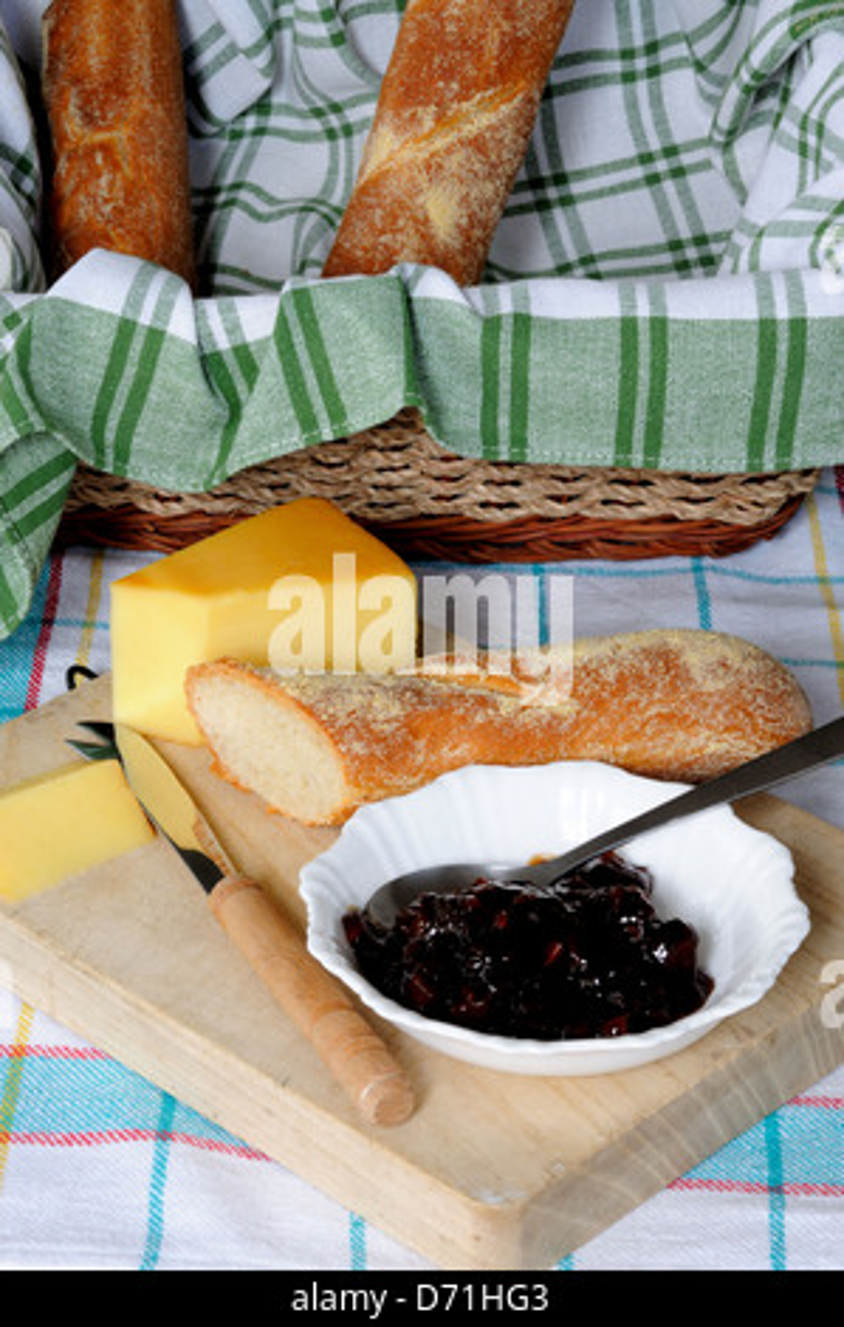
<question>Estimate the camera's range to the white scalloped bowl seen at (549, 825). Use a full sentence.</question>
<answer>In camera coordinates, the white scalloped bowl seen at (549, 825) has a depth of 34.2 in.</answer>
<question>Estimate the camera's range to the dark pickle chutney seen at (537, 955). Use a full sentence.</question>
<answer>In camera coordinates, the dark pickle chutney seen at (537, 955) has a depth of 30.5 in.</answer>
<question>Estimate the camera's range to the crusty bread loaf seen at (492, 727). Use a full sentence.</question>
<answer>In camera coordinates, the crusty bread loaf seen at (492, 727) has a depth of 35.4 in.</answer>
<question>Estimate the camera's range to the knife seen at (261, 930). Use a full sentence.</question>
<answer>In camera coordinates, the knife seen at (261, 930) has a depth of 32.1 in.</answer>
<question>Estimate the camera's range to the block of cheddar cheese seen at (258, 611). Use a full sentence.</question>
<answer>In camera coordinates, the block of cheddar cheese seen at (258, 611) has a depth of 36.6 in.</answer>
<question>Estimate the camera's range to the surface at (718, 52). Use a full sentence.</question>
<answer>In camera coordinates, the surface at (718, 52) has a depth of 46.6 in.</answer>
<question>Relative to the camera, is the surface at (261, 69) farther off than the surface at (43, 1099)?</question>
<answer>yes</answer>
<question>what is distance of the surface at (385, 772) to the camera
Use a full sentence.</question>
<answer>Looking through the camera, the surface at (385, 772) is about 34.8 in away.</answer>
